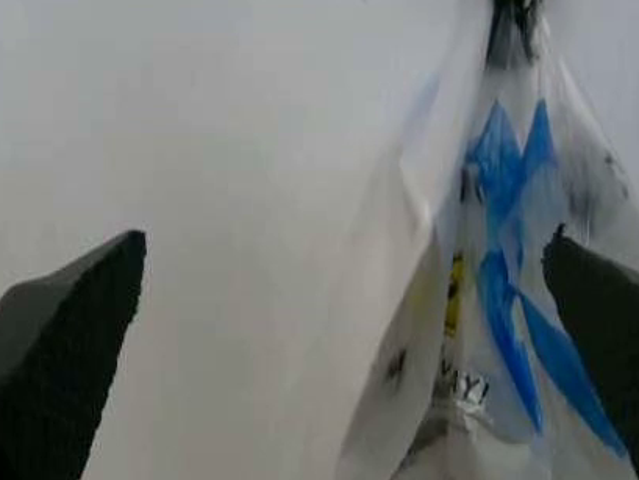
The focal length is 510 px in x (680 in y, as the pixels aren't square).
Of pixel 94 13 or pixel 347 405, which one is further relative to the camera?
pixel 347 405

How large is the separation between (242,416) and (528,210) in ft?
0.980

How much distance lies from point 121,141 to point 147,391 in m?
0.173

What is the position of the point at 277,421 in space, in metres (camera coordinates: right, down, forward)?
(-0.040, 0.131, 0.487)

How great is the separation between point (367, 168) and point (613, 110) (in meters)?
0.239

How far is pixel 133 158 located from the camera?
43.2 centimetres

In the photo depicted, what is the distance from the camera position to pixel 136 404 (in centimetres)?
46.4

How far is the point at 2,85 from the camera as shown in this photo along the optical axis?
0.408 meters

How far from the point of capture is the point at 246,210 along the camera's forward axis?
17.82 inches

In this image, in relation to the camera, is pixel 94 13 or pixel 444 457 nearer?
pixel 94 13

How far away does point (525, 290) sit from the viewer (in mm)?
463

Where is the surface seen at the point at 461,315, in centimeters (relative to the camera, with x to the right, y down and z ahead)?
(13.5, 5.3, 48.6)

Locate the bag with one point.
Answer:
(508, 340)

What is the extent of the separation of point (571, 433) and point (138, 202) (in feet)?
1.411

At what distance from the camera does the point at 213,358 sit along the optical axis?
46.8cm

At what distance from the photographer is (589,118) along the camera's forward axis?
1.461ft

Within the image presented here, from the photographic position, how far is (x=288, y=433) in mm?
490
